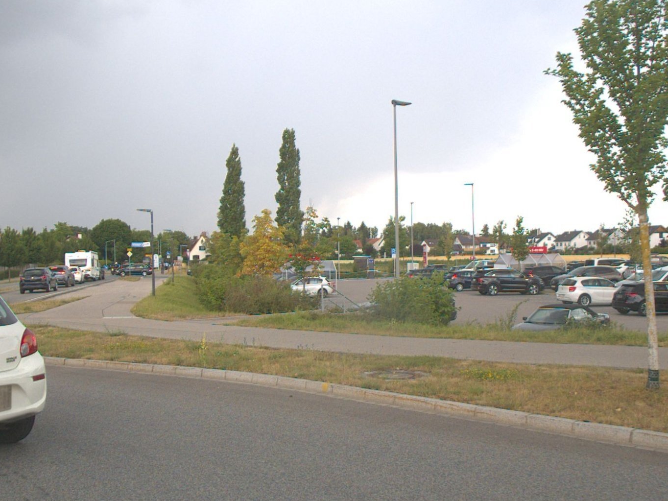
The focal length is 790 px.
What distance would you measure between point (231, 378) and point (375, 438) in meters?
4.57

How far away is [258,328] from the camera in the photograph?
1909cm

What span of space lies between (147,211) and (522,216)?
30.8 m

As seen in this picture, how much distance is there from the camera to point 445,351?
13.4 metres

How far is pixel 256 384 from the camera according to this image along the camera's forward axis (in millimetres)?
10862

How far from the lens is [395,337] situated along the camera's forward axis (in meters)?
16.1

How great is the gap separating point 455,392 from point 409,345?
5.08 metres

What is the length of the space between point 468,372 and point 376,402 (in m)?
2.12

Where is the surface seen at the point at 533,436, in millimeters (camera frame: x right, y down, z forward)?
(1817, 1616, 7298)

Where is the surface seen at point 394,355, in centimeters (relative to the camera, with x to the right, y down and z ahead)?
(96, 160, 1265)

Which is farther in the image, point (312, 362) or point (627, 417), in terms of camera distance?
point (312, 362)

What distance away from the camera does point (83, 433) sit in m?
7.51

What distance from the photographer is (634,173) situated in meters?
9.23

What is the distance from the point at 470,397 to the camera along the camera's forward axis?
8869 millimetres

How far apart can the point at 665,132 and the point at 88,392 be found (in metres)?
7.70

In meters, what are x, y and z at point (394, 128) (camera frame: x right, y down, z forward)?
(2.29, -4.41, 30.10)

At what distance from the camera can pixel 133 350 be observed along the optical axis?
562 inches

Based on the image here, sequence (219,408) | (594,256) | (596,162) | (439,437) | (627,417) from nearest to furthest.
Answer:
(439,437) < (627,417) < (219,408) < (596,162) < (594,256)

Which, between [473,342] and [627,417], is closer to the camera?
[627,417]

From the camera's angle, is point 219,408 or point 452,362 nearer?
point 219,408

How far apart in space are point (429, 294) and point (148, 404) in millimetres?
14950

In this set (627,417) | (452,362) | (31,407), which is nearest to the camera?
(31,407)

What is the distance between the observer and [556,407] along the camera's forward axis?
27.0ft
